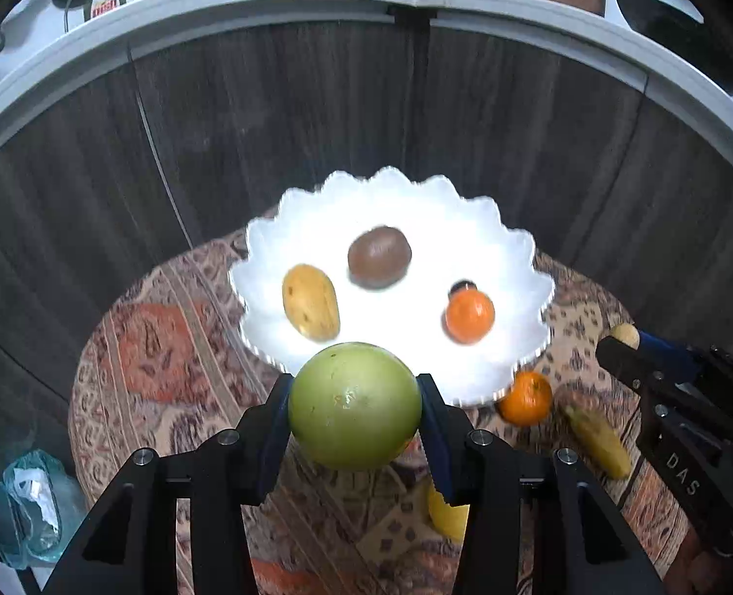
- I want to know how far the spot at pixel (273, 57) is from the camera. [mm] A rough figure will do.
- roughly 289mm
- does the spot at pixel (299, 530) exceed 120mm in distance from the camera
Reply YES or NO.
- YES
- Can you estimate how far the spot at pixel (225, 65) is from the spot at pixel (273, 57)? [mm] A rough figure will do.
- roughly 67mm
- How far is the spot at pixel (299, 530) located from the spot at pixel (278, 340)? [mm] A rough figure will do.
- roughly 149mm
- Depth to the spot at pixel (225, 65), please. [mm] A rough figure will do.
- roughly 257mm
